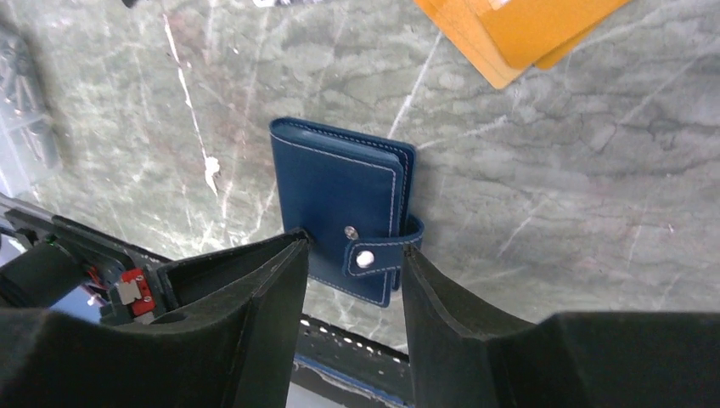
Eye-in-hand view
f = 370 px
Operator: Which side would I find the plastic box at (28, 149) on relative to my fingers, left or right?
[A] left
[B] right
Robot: A
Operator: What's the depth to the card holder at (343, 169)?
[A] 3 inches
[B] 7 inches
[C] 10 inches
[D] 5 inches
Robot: B
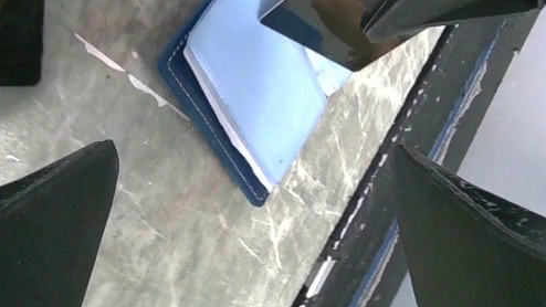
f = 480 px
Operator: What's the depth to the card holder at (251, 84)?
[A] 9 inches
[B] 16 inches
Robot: A
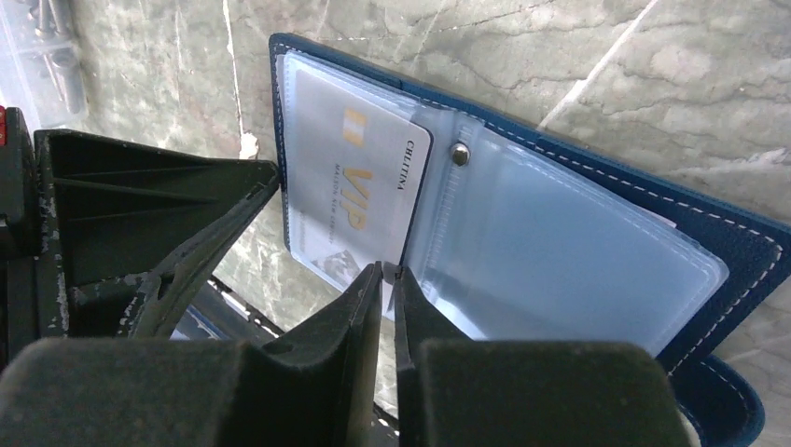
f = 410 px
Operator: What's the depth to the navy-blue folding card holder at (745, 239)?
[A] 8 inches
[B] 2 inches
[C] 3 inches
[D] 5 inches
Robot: C
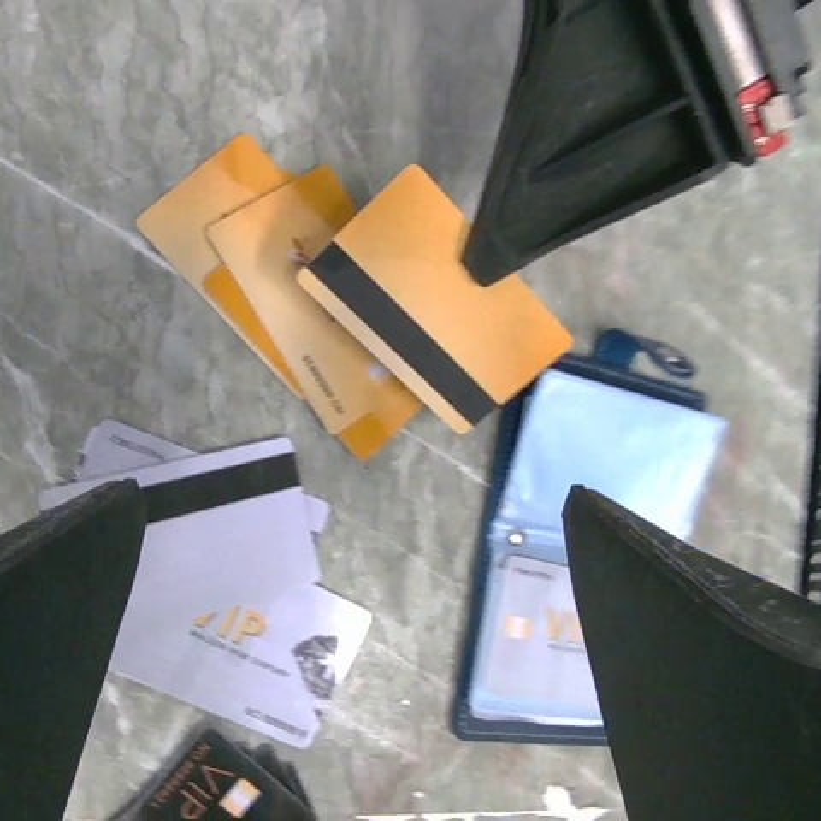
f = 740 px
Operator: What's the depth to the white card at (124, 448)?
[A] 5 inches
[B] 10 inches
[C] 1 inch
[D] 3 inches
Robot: B
